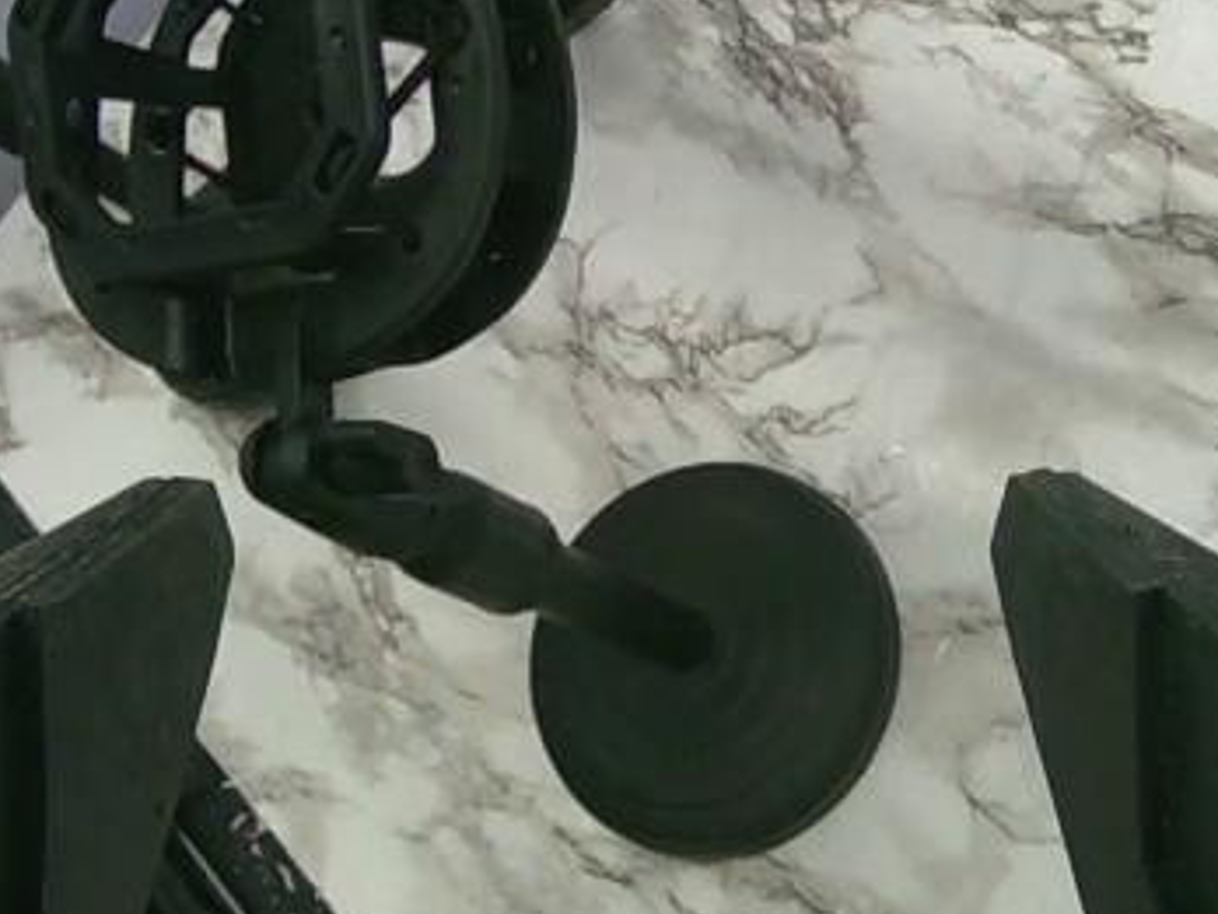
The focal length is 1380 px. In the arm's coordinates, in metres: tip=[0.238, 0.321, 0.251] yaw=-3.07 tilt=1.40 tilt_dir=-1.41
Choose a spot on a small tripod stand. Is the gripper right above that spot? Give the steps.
Small tripod stand: pixel (712, 646)
Where the gripper would land: (1057, 829)
Error right in the image ~ -0.082 m
Error up in the image ~ 0.052 m
Image right, in the arm's axes = (cos(yaw), sin(yaw)) = (cos(-3.07), sin(-3.07)) = (-0.997, -0.072)
Image up, in the arm's axes = (-sin(yaw), cos(yaw)) = (0.072, -0.997)
Move = error right * image right + error up * image up = -0.082 * (-0.997, -0.072) + 0.052 * (0.072, -0.997) = (0.085, -0.046) m
Goal = tip + move = (0.238, 0.321) + (0.085, -0.046) = (0.323, 0.275) m
Distance to move = sqrt(0.085**2 + (-0.046)**2) = 0.097 m
Lined up (within 0.02 m)? 0.097 >= 0.02, so no
